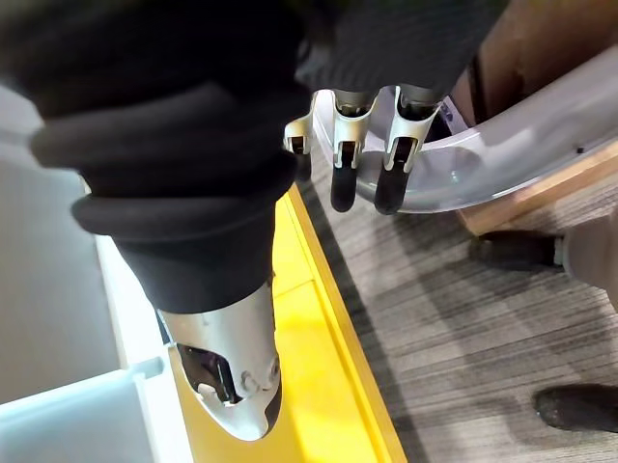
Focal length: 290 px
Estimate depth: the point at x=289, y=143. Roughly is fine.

0.14 m.

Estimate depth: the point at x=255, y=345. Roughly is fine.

0.07 m.

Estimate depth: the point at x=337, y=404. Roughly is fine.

0.45 m.

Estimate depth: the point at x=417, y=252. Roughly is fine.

0.61 m.

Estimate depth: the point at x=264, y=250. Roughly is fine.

0.06 m.

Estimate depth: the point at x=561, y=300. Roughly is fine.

0.48 m.

